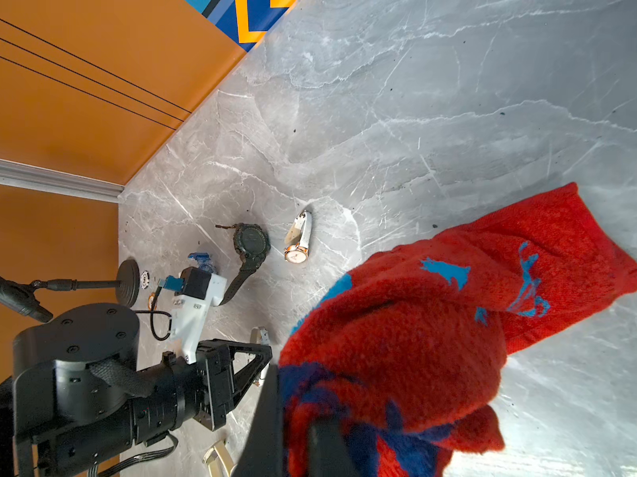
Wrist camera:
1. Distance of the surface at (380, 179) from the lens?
Around 30.5 cm
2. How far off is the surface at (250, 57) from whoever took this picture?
Around 46.6 cm
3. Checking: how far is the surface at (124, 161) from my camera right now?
Around 71.4 cm
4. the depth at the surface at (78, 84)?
Around 48.5 cm
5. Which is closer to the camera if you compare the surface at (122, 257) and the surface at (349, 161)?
The surface at (349, 161)
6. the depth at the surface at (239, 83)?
Around 47.8 cm
